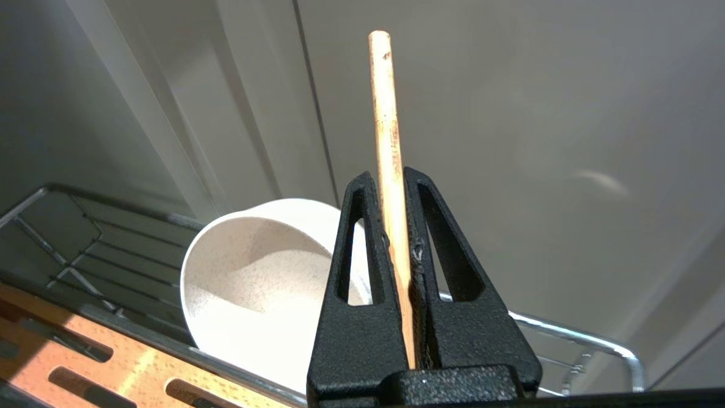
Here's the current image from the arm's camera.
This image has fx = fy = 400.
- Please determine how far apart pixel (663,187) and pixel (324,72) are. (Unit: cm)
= 22.9
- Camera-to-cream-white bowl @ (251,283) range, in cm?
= 26.5
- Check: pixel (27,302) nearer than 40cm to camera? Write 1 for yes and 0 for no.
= 1
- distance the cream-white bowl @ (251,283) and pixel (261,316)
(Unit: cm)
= 2.3
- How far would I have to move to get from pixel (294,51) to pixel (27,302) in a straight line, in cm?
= 23.9
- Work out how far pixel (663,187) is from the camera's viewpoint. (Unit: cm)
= 24.0
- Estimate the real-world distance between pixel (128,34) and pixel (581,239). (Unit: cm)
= 33.7
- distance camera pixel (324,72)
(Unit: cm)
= 28.0
